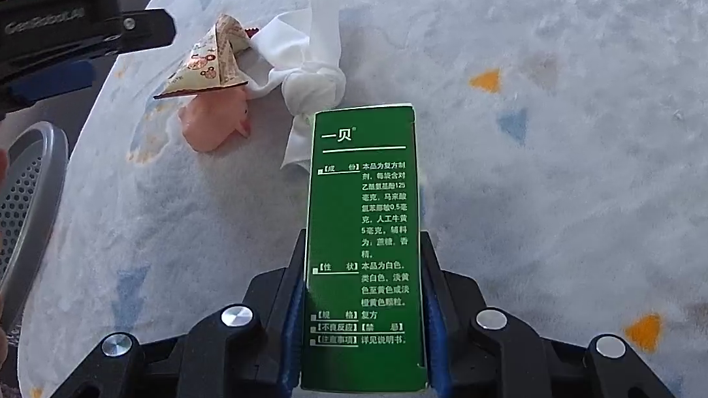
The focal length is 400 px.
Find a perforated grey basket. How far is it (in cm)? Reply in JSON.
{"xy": [38, 198], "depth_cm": 24.9}
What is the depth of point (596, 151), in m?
0.148
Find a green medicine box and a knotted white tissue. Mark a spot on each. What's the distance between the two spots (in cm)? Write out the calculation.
Green medicine box: pixel (362, 327), depth ≈ 8.7 cm
Knotted white tissue: pixel (296, 51), depth ≈ 21.4 cm
Gap across the image ≈ 10.0 cm
Depth gap = 21.4 - 8.7 = 12.7 cm
Total distance = √(gap across the image² + depth gap²) = √(10.0² + 12.7²) = 16.2 cm
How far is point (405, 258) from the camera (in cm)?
9.3
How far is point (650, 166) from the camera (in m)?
0.135
